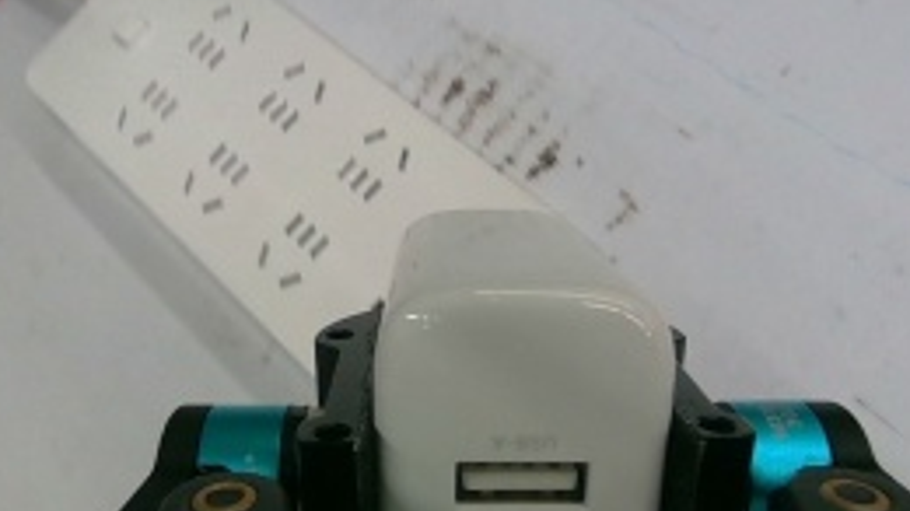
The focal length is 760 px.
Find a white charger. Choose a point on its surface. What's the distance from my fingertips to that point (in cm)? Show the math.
Where the fingertips would meet: at (472, 372), depth: about 11.2 cm
White charger: at (523, 379), depth: about 7.8 cm
Ahead = object depth - fingertip depth = 7.8 - 11.2 = -3.4 cm
Right of the fingertips: about 0.3 cm
Down from the fingertips: about -0.1 cm
Distance = sqrt(ahead^2 + right^2 + down^2) = sqrt((-3.4)^2 + 0.3^2 + (-0.1)^2) = 3.4 cm
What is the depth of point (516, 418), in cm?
7.9
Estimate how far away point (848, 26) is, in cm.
25.0
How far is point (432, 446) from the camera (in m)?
0.08
